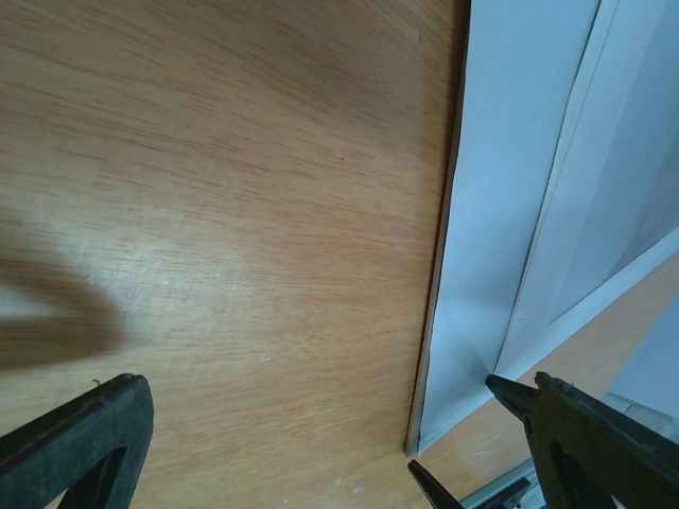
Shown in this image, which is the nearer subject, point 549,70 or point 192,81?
point 192,81

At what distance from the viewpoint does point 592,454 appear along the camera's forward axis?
7.0 centimetres

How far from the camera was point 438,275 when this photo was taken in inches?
6.80

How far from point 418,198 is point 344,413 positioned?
0.103 metres

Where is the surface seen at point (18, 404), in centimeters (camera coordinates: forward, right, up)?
(9.5, -7.3, -3.5)

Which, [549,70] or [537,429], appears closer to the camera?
[537,429]

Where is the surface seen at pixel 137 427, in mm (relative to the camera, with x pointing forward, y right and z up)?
(89, -43, -38)

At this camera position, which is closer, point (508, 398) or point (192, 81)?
point (192, 81)

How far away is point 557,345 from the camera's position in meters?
0.332

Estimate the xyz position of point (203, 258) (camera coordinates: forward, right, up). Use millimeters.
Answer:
(105, -34, -2)

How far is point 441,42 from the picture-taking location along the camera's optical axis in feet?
0.382

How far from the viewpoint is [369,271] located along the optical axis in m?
0.147

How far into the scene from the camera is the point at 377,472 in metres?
0.242

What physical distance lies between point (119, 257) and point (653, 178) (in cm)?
31.8

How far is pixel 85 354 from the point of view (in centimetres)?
9.9

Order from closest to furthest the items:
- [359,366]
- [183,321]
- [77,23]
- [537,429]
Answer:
[77,23]
[537,429]
[183,321]
[359,366]

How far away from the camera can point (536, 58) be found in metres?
0.142

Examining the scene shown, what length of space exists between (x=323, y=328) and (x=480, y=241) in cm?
8.1

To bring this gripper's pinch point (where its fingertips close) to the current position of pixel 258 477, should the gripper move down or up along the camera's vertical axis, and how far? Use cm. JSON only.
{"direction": "down", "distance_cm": 5.9}

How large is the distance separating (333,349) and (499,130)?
101 millimetres

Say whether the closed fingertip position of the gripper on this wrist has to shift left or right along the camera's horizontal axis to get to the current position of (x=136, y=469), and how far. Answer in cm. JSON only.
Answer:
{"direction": "left", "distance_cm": 4.4}

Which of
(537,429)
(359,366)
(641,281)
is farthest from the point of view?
(641,281)

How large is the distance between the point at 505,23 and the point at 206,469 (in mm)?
178

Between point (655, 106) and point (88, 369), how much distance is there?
27.8 cm

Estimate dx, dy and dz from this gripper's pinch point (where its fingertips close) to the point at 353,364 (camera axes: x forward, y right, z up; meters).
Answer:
(0.075, 0.007, -0.012)

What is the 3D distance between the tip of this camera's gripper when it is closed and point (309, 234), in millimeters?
48

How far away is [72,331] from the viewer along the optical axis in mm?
94
